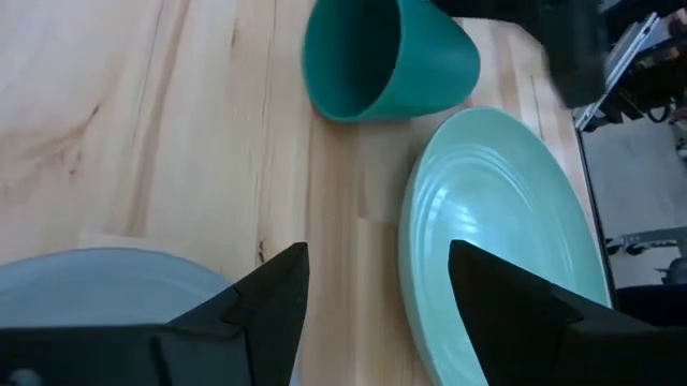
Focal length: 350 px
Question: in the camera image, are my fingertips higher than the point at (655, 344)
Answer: yes

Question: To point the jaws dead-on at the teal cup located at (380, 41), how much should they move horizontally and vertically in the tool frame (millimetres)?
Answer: 11 millimetres right, then 74 millimetres up

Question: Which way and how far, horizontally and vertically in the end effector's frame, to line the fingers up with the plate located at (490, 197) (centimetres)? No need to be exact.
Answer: 11 centimetres right, then 4 centimetres down

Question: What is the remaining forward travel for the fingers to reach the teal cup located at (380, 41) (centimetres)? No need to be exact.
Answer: 15 centimetres

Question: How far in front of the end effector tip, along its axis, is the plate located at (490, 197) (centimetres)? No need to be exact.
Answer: 17 centimetres

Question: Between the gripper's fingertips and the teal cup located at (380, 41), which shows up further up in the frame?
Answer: the teal cup located at (380, 41)

